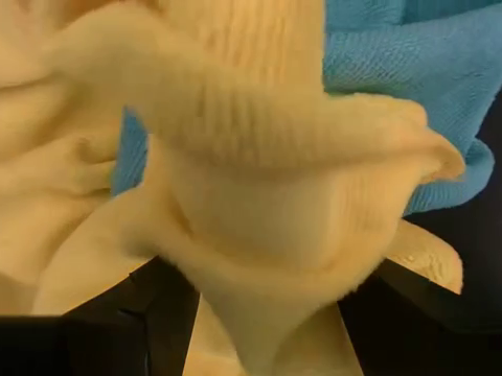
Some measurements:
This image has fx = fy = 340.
Your fingertips get to the yellow cloth at x=30, y=139 if you move the hand 8 centimetres to the left, 3 centimetres up and 1 centimetre forward.
From the end effector fingertips to the teal-blue microfiber cloth at x=428, y=51 it is 7 centimetres.
